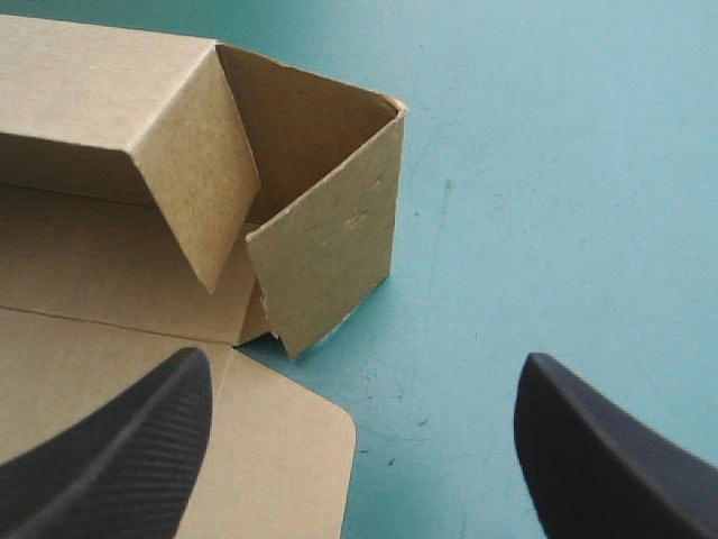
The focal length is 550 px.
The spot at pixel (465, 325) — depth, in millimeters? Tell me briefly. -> Maybe 403 millimetres.
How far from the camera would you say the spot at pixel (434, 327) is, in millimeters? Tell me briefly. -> Around 403 millimetres.
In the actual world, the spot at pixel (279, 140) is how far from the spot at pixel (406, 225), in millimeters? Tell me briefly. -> My estimate is 130 millimetres.
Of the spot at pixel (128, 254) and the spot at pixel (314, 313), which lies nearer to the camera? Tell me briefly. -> The spot at pixel (314, 313), it seems.
